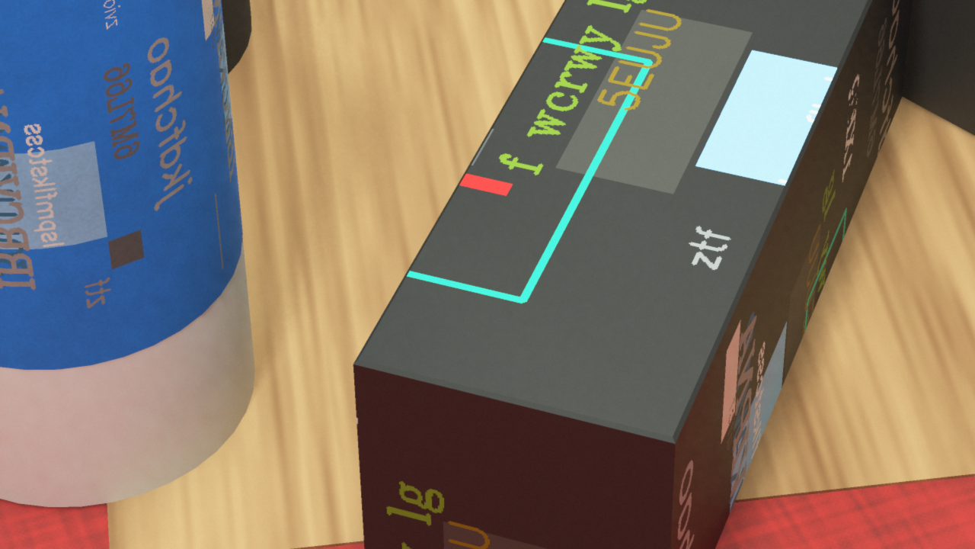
From where the picture was taken, the spot at pixel (278,393) is about 61.9 cm away.
From the viewpoint of this photo, the spot at pixel (38,435) is 57.9 cm away.
The distance from the spot at pixel (497,327) to the spot at pixel (587,467) is 3.3 cm.
In this image, the depth of the spot at pixel (639,110) is roughly 58.7 cm.
Measured in 3D, the distance from the spot at pixel (38,435) to the spot at pixel (278,393) is 6.1 cm.
The range from the camera to the spot at pixel (256,398) is 61.7 cm.
From where the picture was taken, the spot at pixel (587,467) is about 52.7 cm away.
The picture puts the spot at pixel (497,327) at a depth of 53.8 cm.
